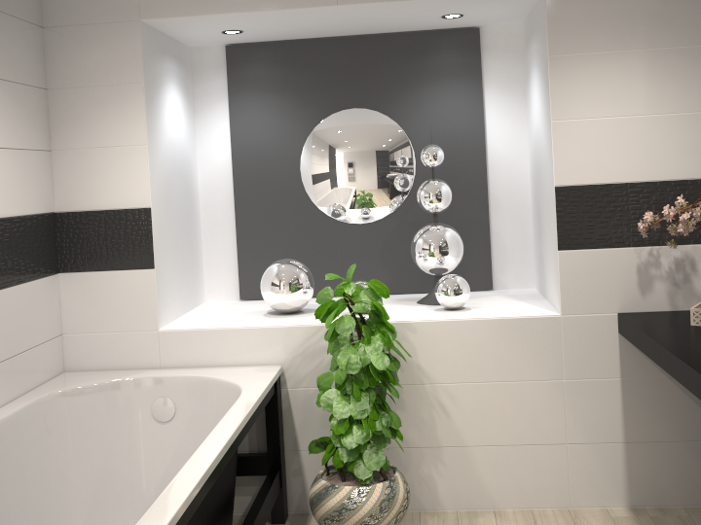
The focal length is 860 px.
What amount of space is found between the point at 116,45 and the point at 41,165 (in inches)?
24.9

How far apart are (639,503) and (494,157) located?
5.94 feet

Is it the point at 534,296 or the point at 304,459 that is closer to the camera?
the point at 304,459

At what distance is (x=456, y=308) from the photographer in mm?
4024

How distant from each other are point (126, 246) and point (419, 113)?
168cm

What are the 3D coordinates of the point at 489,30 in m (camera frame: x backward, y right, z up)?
(-4.48, 0.73, 1.22)

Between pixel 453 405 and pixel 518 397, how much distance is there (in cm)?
28

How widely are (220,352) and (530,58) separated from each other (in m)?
2.07

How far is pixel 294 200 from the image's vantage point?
4.63 m

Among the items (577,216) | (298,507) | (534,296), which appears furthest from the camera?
(534,296)

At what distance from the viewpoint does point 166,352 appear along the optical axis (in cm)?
393

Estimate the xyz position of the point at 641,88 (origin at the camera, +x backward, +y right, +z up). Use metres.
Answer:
(-3.63, 1.23, 0.74)

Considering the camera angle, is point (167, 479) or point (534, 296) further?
point (534, 296)

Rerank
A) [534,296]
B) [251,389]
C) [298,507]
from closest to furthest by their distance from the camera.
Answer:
[251,389]
[298,507]
[534,296]

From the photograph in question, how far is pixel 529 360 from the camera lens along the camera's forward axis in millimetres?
3794

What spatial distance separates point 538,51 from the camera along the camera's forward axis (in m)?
3.91

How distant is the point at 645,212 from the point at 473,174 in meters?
1.07

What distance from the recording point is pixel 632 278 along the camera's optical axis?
372 cm

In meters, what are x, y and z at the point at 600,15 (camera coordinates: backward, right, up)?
(-3.61, 1.06, 1.05)

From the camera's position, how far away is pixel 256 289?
4700mm

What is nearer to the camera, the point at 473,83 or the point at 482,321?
the point at 482,321

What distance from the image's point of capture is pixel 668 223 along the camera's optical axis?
368 cm

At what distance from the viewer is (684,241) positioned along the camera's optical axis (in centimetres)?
369
